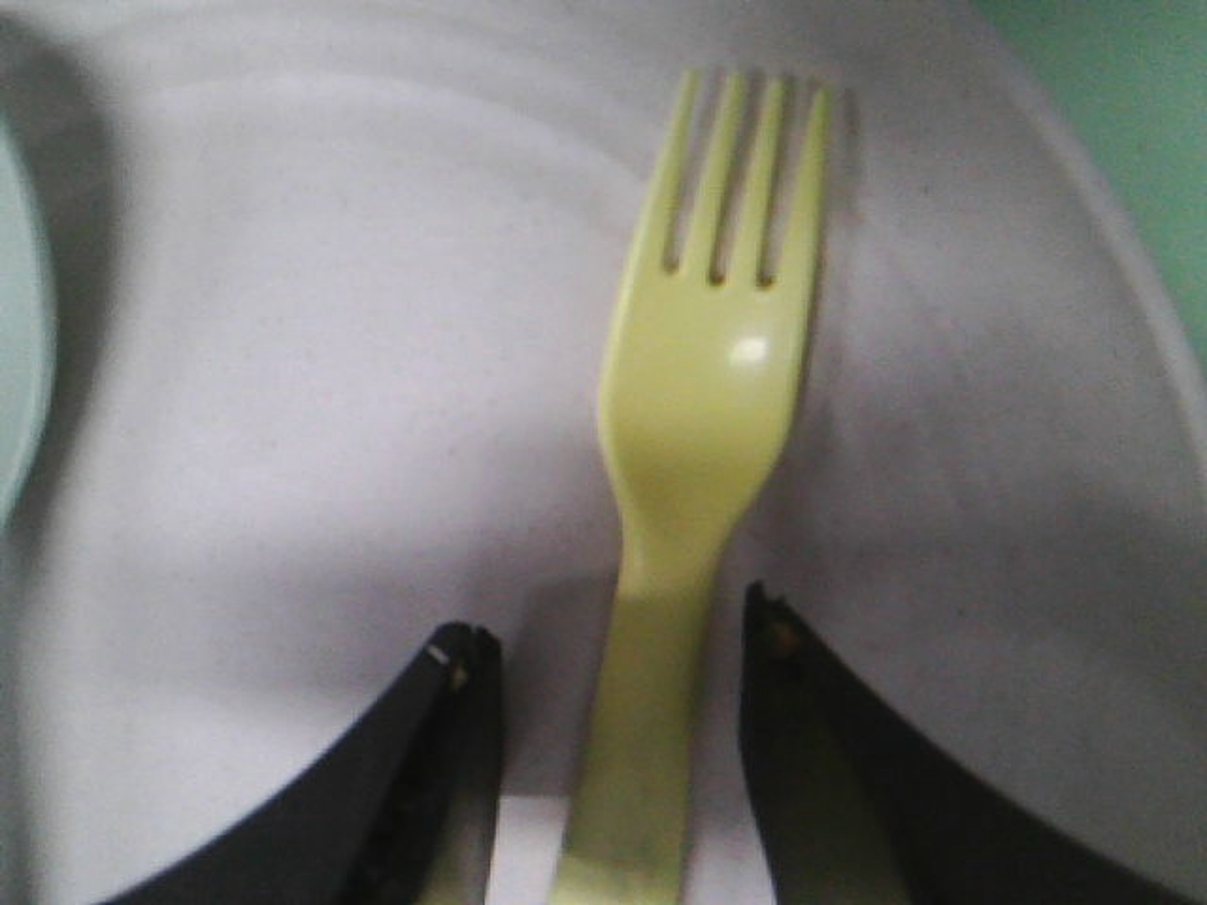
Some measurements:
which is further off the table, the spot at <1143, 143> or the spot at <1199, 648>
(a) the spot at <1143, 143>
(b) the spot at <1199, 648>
b

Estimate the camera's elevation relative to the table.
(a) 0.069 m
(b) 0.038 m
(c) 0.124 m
c

